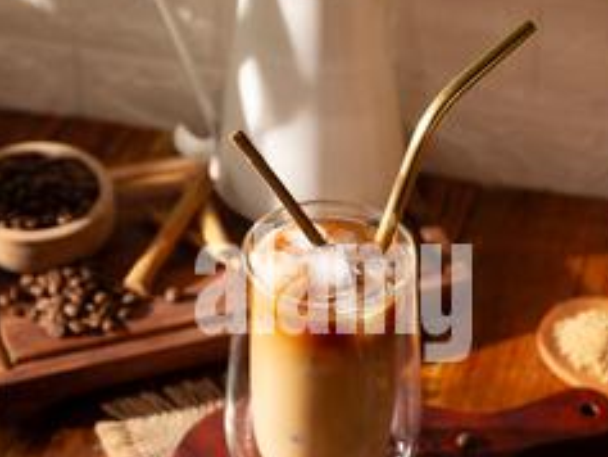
1. Please identify which of the wooden bowl seen at (42, 240) and the double-walled glass cup is nearest the camera.
the double-walled glass cup
2. Tell me the distance from the viewpoint to the gold metal straw seen at (434, 124). Give it in metres.
1.11 meters
3. Could a parallel gripper set to 0.02 meters close around the gold metal straw seen at (434, 124)?
yes
